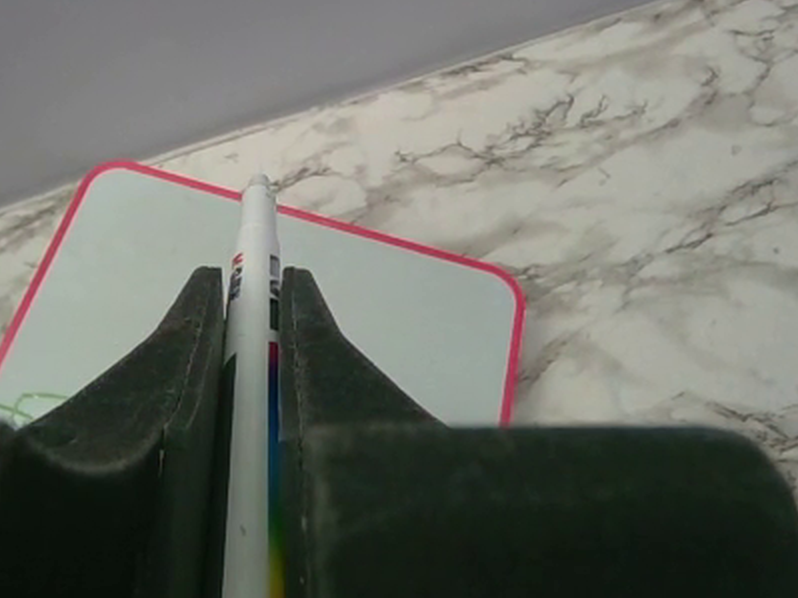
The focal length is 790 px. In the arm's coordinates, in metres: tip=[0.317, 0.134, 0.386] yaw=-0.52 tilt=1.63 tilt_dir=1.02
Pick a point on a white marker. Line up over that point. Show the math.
White marker: pixel (253, 233)
Going straight down, the gripper lands at: (259, 290)
Gap right in the image: about -0.003 m
Gap up in the image: about 0.018 m
Image right, in the arm's axes = (cos(yaw), sin(yaw)) = (cos(-0.52), sin(-0.52)) = (0.868, -0.497)
Image up, in the arm's axes = (-sin(yaw), cos(yaw)) = (0.497, 0.868)
Move = gap right * image right + gap up * image up = -0.003 * (0.868, -0.497) + 0.018 * (0.497, 0.868) = (0.006, 0.017) m
Goal = tip + move = (0.317, 0.134) + (0.006, 0.017) = (0.323, 0.151) m
Distance to move = sqrt(0.006^2 + 0.017^2) = 0.018 m
Already lined up (within 0.02 m)? 0.018 < 0.02, so yes
